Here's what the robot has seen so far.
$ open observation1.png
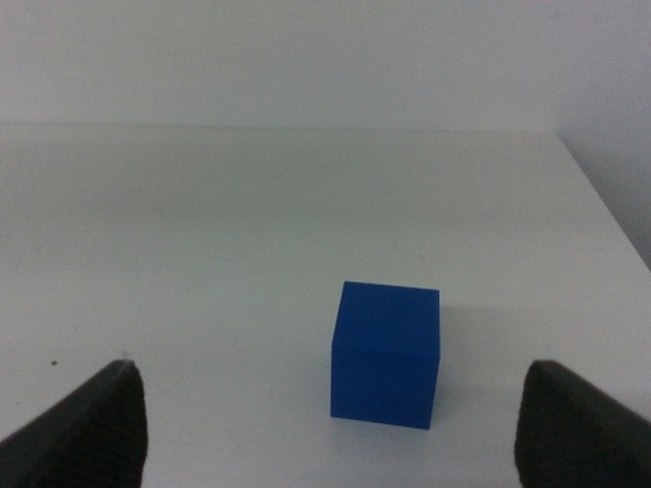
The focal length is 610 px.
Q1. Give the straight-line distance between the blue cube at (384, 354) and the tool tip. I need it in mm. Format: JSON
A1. {"value_mm": 163}

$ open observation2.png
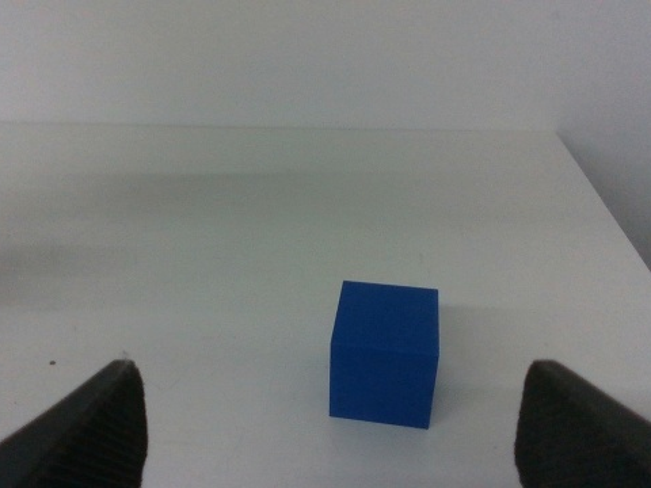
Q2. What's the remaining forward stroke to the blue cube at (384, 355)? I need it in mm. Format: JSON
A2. {"value_mm": 143}

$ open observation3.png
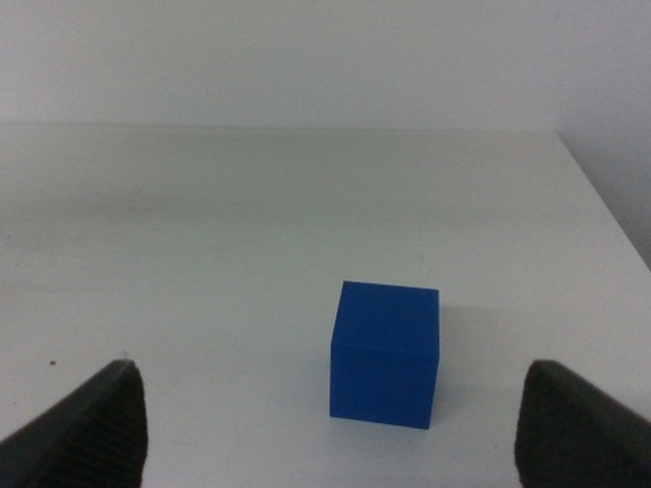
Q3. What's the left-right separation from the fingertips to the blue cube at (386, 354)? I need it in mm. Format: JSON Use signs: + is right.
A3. {"right_mm": 32}

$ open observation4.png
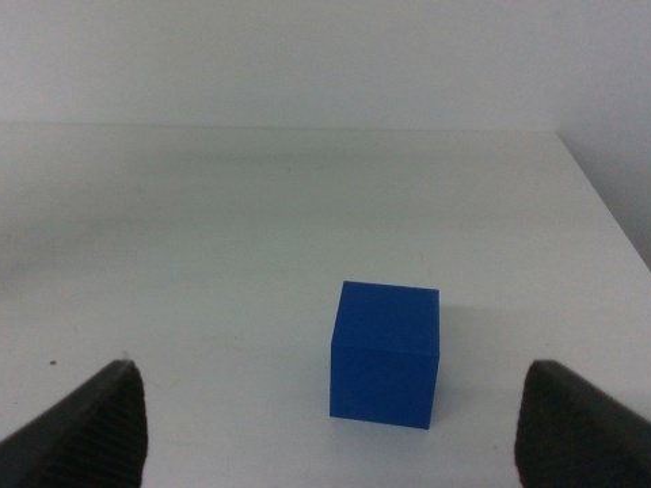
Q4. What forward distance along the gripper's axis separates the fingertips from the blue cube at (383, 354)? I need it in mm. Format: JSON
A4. {"value_mm": 144}

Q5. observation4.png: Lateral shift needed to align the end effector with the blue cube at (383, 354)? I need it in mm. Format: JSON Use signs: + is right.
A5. {"right_mm": 30}

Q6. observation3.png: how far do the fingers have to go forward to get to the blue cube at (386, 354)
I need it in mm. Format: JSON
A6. {"value_mm": 144}

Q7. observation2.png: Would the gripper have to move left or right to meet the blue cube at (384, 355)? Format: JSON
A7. {"value": "right"}

